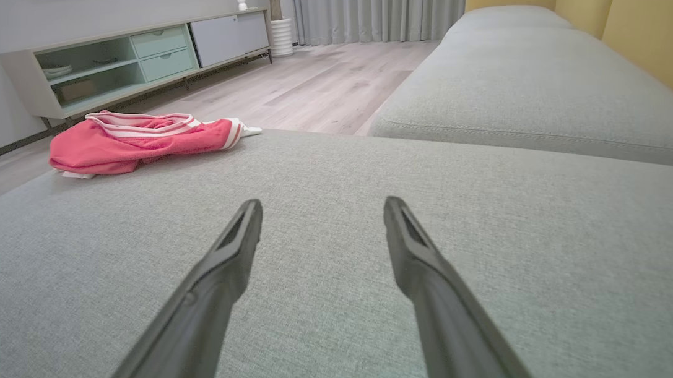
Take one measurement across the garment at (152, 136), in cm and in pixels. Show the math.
Physical size ~ 26.6 cm
Edges: (50, 150), (244, 125)
Size in the image = sqrt((244 - 50)**2 + (150 - 125)**2) = 196 px
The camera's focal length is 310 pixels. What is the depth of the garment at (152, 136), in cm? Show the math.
Distance = focal length * physical size / size in the image = 310 * 26.6 / 196 = 42.1 cm
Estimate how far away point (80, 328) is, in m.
0.211
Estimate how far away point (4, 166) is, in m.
1.499
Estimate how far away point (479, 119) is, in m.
0.525
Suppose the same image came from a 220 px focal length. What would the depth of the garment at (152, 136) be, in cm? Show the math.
Distance = focal length * physical size / size in the image = 220 * 26.6 / 196 = 29.9 cm
